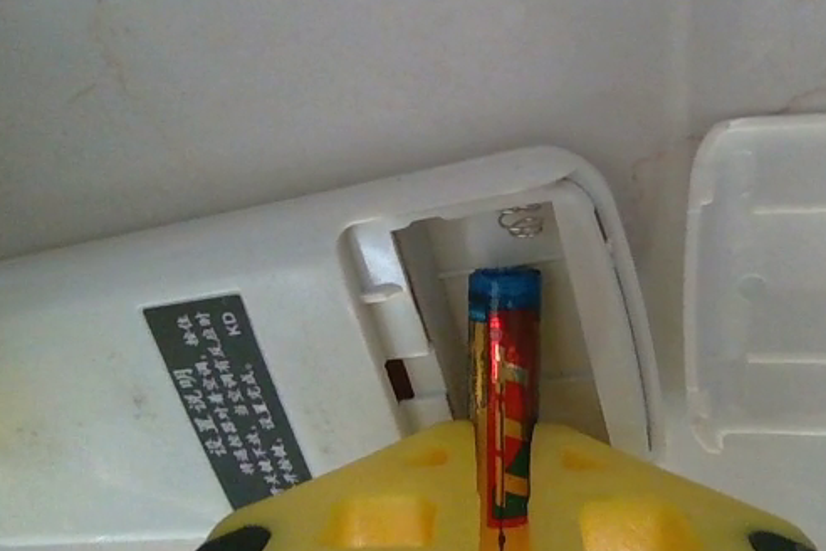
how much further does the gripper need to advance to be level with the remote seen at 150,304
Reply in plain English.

1.1cm along the approach axis.

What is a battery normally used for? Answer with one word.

Power

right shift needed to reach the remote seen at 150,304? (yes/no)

No

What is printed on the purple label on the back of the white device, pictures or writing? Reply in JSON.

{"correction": "the label is dark grey-green, not purple", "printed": "writing"}

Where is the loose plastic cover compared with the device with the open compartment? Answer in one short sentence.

The loose cover is next to the device, on its right.

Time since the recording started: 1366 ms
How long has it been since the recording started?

1366 ms

